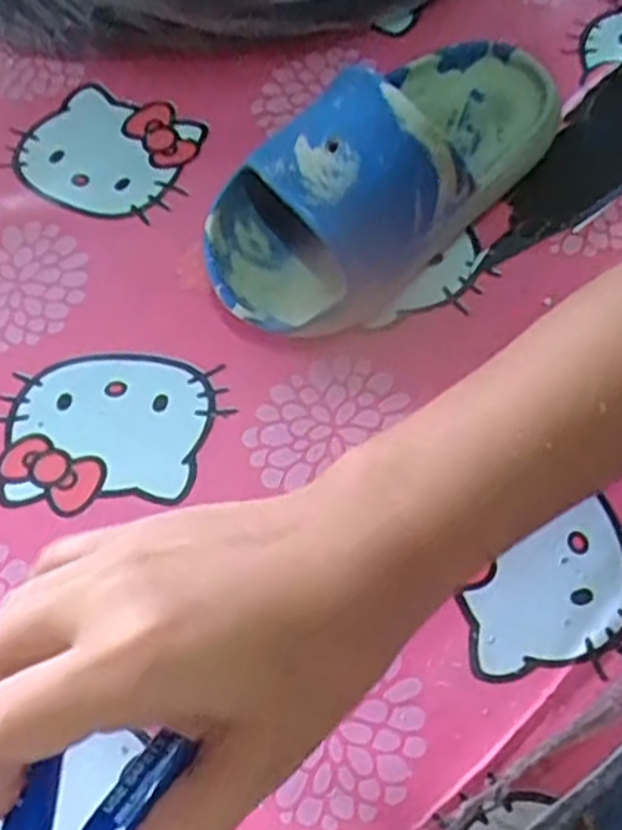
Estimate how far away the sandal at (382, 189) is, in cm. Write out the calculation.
Opposite edges: (233, 315), (515, 47)
Physical span ≈ 16.3 cm
Span in the image = √((515 - 233)² + (315 - 47)²) = 389 px
Focal length ≈ 830 px
Distance = focal length × physical span / span in the image = 830 × 16.3 / 389 = 34.8 cm
